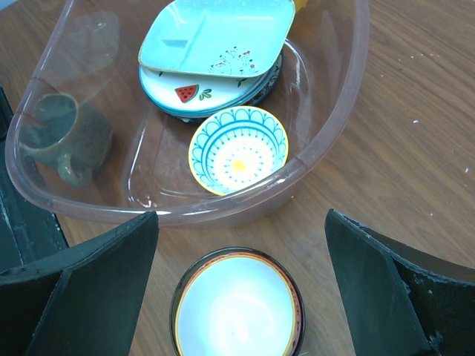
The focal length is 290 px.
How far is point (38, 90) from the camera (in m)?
0.302
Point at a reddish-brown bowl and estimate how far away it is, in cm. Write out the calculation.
Position in the image: (237, 308)
Edges: (171, 301), (302, 301)
Apparent span = 302 − 171 = 131 px
Physical span ≈ 12.5 cm
Distance from the camera = focal length × physical span / apparent span = 290 × 12.5 / 131 = 27.7 cm
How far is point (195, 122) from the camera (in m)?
0.410
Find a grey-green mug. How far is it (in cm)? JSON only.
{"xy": [63, 137], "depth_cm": 36.2}
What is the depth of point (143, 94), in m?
0.478
